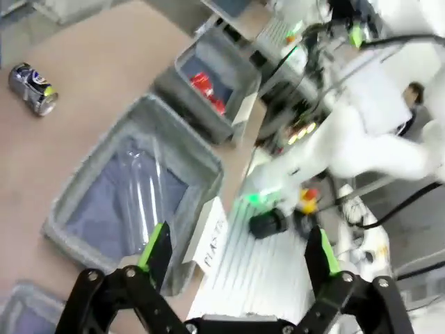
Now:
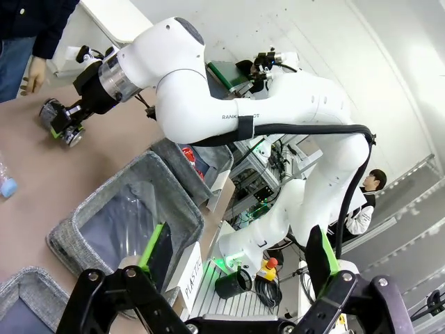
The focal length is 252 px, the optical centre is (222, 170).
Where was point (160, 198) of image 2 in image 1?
[170, 145]
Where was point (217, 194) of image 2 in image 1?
[242, 126]
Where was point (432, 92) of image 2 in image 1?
out of view
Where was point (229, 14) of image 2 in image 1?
out of view
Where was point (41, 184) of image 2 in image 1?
[26, 166]
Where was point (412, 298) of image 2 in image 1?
out of view
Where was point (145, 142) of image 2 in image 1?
[149, 77]
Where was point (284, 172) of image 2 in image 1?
[322, 82]
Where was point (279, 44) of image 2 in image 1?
out of view
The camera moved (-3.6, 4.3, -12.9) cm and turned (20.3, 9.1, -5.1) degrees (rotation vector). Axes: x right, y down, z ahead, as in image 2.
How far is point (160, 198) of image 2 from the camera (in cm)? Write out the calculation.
Same point in image 1: (170, 145)
Lens distortion: small
Corrected for the turn = (170, 145) rotated by (-20.3, -9.1, 5.1) degrees = (123, 230)
Parallax in x = 123 − 160 = -37 px
Pixels from centre = 123 − 222 = -99 px
Depth = (focal length × move right − pixels from centre × move ahead) ÷ parallax = (252 × (-3.6) − (-99) × (-12.9)) ÷ (-37) = (-907.2 − 1277.1) ÷ (-37) = -2184.3 ÷ (-37) = 59.0 cm
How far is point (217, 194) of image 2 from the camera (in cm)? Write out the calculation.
Same point in image 1: (242, 126)
Lens distortion: small
Corrected for the turn = (242, 126) rotated by (-20.3, -9.1, 5.1) degrees = (201, 216)
Parallax in y = 216 − 194 = 22 px
Pixels from centre = 216 − 170 = 46 px
Depth = (focal length × move down − pixels from centre × move ahead) ÷ parallax = (252 × 4.3 − 46 × (-12.9)) ÷ 22 = (1083.6 − (-593.4)) ÷ 22 = 1677 ÷ 22 = 76.2 cm
